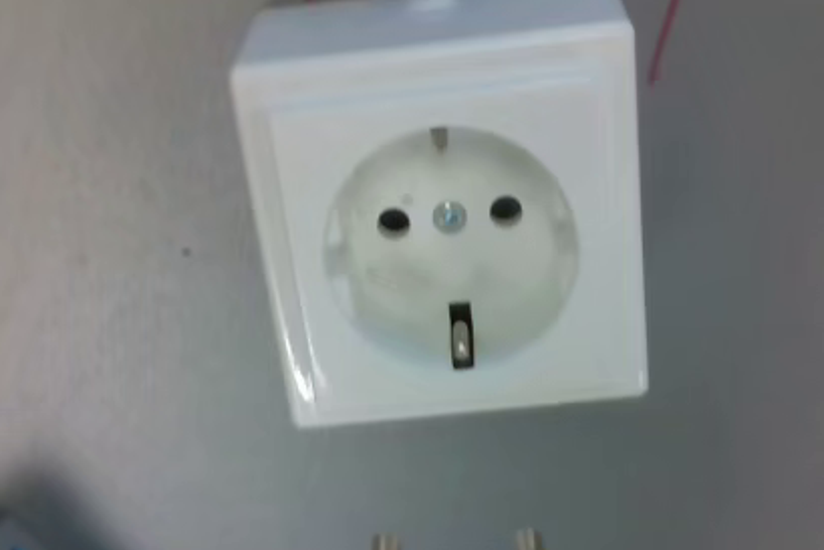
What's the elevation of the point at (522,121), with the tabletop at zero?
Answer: 50 mm
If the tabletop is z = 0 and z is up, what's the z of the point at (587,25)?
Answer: 45 mm
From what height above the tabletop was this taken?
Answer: 225 mm
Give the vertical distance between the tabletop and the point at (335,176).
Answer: 49 mm
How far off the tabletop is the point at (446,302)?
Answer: 36 mm
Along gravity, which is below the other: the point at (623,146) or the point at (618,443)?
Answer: the point at (618,443)
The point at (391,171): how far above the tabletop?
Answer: 41 mm
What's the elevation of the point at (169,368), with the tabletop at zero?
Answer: 0 mm
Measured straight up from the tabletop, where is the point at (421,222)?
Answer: 34 mm
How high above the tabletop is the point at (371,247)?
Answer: 37 mm
